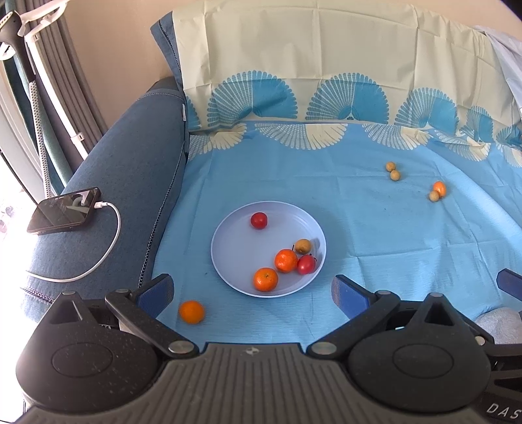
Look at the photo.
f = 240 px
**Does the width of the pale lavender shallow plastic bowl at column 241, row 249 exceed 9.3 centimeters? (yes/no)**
Yes.

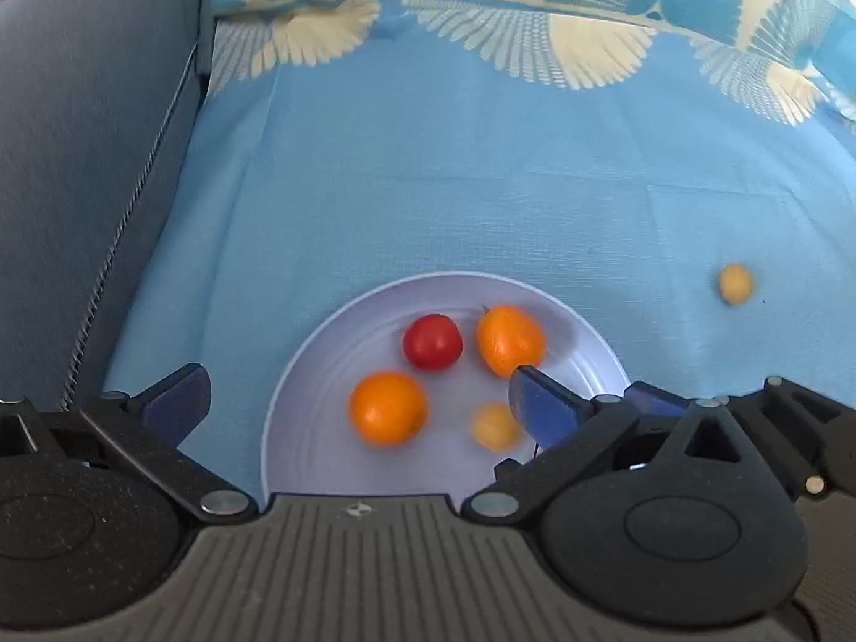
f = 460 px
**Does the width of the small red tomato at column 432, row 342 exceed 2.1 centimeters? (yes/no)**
Yes.

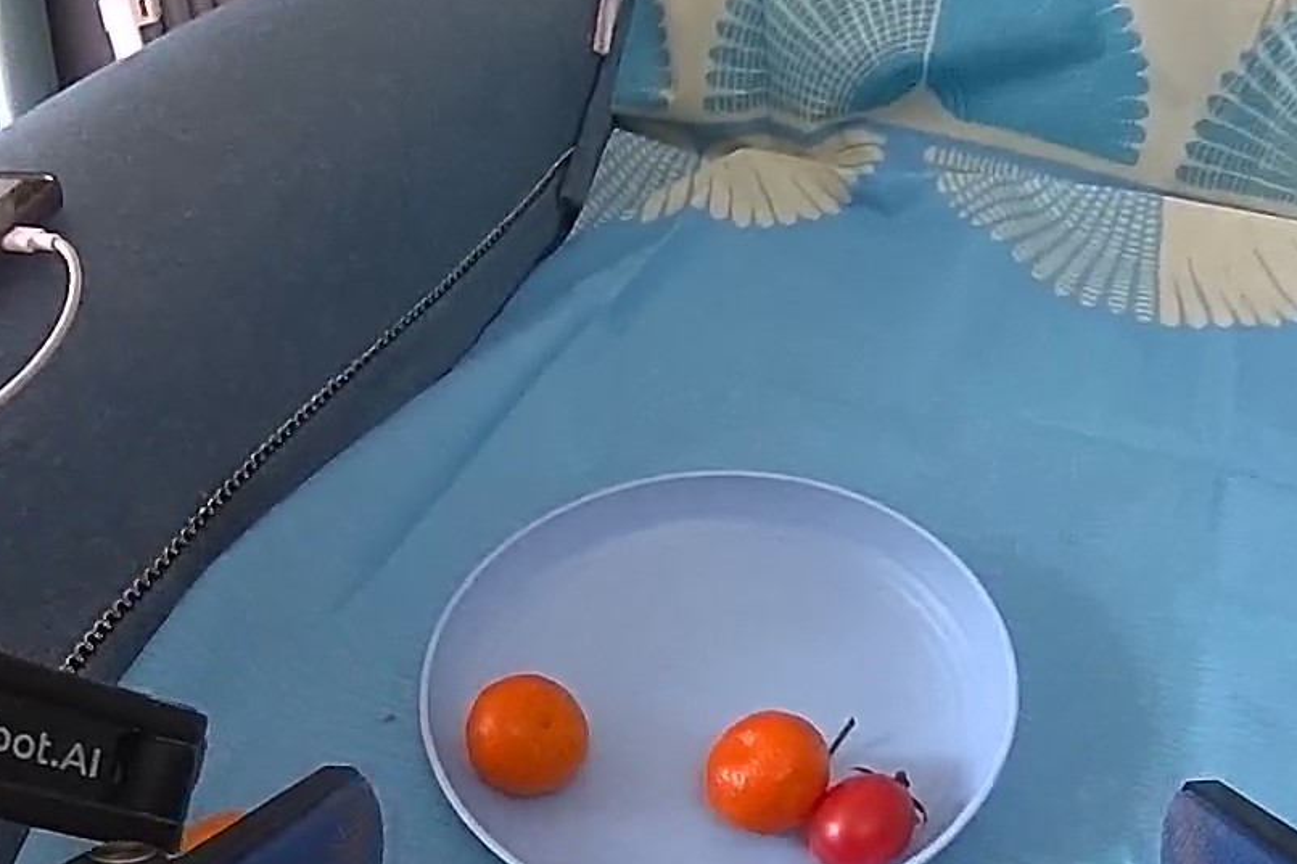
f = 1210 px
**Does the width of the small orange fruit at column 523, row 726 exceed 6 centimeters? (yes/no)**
No.

